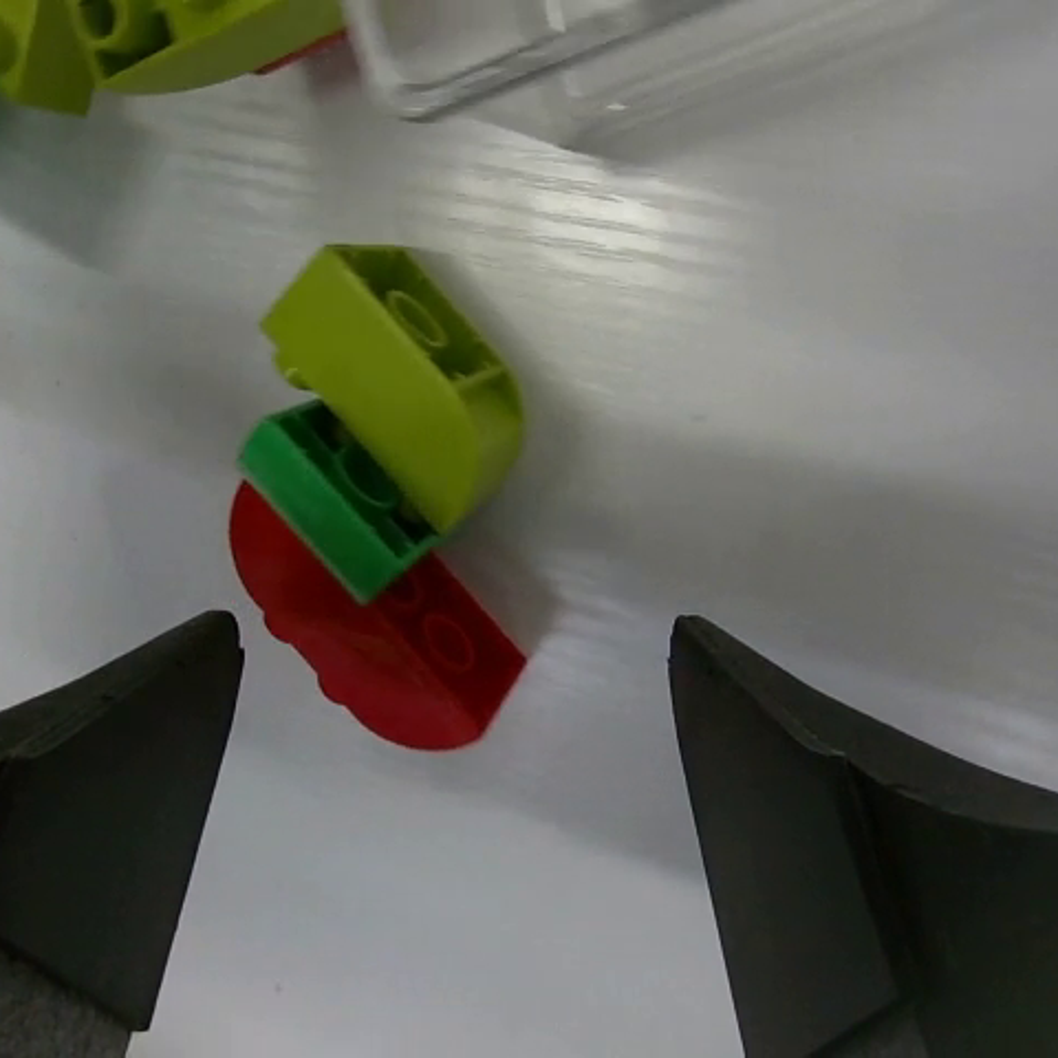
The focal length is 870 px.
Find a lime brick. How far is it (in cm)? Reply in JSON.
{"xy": [411, 375], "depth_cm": 13.8}
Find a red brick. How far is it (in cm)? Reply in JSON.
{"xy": [400, 651], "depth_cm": 15.7}
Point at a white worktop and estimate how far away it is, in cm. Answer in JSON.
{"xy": [907, 397], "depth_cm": 14.5}
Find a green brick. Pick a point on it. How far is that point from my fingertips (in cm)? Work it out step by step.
Where the fingertips would meet: pixel (450, 634), depth: about 14.9 cm
Green brick: pixel (322, 503), depth: about 14.1 cm
Ahead = object depth - fingertip depth = 14.1 - 14.9 = -0.8 cm
Right of the fingertips: about -2.0 cm
Down from the fingertips: about -2.2 cm
Total distance = sqrt(ahead^2 + right^2 + down^2) = sqrt((-0.8)^2 + (-2.0)^2 + (-2.2)^2) = 3.1 cm
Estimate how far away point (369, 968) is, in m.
0.223
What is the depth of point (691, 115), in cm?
14.3
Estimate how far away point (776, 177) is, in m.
0.142
